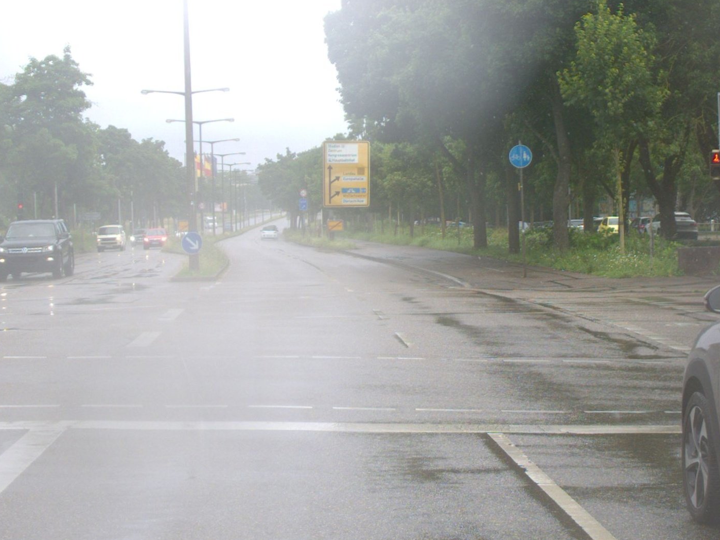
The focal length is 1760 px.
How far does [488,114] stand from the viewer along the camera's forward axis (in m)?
55.2

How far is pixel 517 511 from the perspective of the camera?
967 centimetres

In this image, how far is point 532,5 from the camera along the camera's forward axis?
51513 millimetres

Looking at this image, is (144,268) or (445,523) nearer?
(445,523)

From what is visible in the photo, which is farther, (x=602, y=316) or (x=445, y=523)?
(x=602, y=316)

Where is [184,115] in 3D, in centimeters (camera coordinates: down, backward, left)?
(-415, -4743, 474)

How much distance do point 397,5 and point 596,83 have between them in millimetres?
26919

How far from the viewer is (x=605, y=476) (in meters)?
11.2

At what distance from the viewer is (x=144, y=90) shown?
46978 millimetres

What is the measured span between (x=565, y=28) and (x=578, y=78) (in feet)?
9.98

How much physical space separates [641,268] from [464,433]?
104 ft

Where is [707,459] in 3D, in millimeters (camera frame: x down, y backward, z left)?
(972, -9163, -1796)

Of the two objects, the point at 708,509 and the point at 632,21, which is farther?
the point at 632,21

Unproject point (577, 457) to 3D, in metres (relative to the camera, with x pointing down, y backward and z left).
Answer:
(1.27, -12.02, -1.47)

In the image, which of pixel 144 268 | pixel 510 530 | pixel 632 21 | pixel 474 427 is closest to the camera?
pixel 510 530

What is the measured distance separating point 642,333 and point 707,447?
14.8 meters

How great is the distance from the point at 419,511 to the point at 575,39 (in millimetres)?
42950

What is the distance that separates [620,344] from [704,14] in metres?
31.1

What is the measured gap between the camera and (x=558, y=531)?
29.6 feet

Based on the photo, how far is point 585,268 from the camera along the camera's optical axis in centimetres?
4937

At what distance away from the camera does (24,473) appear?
10.9 meters

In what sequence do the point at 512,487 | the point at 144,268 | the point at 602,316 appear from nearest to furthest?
1. the point at 512,487
2. the point at 602,316
3. the point at 144,268

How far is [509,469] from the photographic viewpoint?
11151mm
